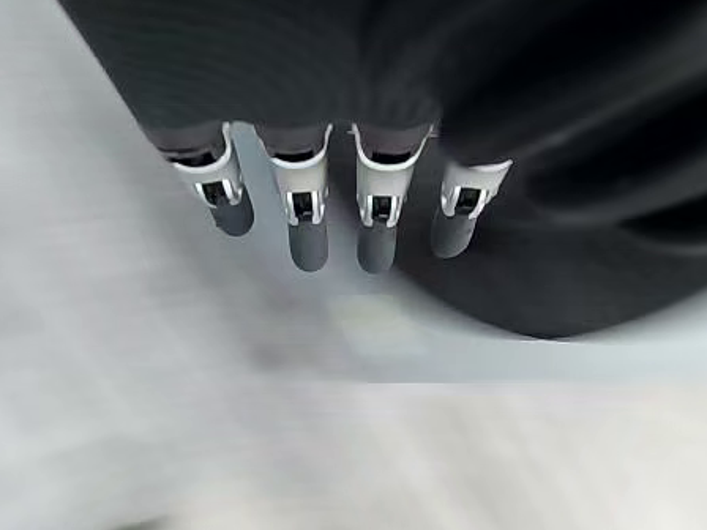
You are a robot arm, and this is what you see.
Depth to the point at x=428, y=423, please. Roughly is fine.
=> Around 28 inches.
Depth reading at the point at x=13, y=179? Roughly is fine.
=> Around 20 inches.
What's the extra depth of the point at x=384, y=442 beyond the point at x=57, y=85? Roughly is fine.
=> Around 6 inches.
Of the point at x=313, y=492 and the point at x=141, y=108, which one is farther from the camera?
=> The point at x=313, y=492.
